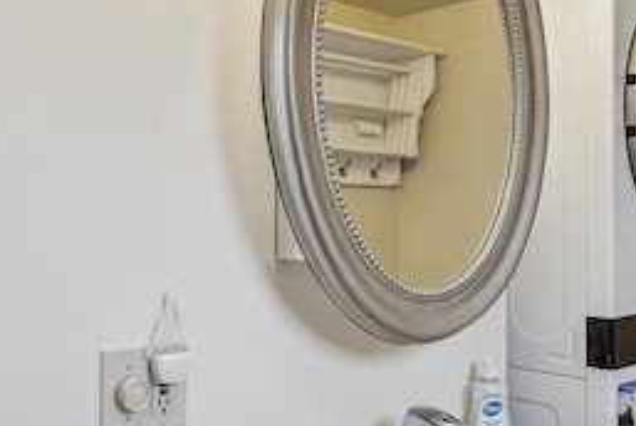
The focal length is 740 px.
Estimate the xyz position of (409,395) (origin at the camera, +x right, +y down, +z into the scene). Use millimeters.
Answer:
(169, 336, 1328)

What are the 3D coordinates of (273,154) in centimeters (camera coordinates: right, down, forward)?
(-6, -8, 105)

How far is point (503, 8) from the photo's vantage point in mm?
1375

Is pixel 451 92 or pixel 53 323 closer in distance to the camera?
pixel 53 323

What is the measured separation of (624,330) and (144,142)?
3.39 ft

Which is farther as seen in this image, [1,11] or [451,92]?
[451,92]

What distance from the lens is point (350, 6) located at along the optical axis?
3.87 ft

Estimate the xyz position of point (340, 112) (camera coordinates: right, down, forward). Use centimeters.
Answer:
(4, -15, 115)

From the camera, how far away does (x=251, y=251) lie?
3.67 ft

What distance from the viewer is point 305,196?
1047 millimetres

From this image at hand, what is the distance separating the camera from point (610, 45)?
4.92 ft

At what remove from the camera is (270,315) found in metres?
1.14

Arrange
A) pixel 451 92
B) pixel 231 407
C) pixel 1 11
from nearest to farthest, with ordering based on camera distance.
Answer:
pixel 1 11, pixel 231 407, pixel 451 92

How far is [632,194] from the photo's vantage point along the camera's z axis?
1.52 m

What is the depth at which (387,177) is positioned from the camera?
1217mm

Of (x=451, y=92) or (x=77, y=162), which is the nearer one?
(x=77, y=162)

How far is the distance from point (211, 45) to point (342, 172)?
0.27 m

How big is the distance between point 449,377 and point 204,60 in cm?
75

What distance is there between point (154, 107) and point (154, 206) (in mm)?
136

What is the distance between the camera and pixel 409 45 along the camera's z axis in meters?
1.28

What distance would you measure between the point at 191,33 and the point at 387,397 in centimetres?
69

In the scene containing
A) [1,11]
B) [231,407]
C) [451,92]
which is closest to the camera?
[1,11]

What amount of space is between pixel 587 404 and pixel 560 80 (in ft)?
2.25
